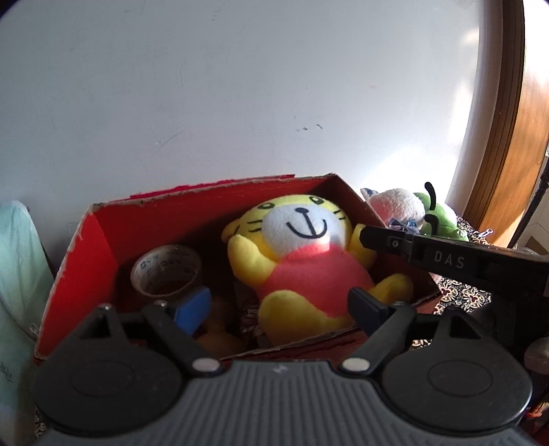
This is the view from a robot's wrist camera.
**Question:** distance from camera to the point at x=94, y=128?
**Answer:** approximately 278 millimeters

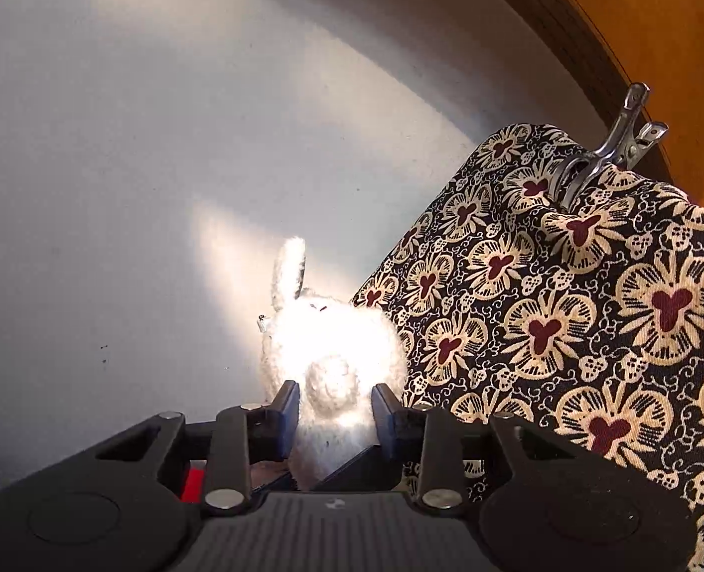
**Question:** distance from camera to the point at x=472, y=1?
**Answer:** approximately 189 millimeters

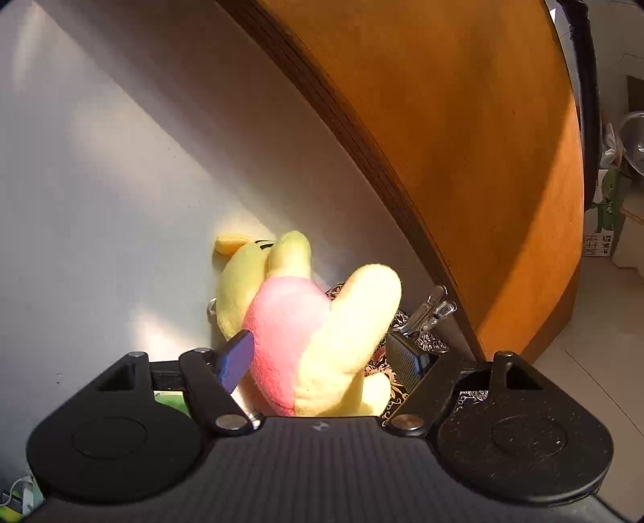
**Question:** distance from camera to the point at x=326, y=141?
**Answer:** approximately 260 millimeters

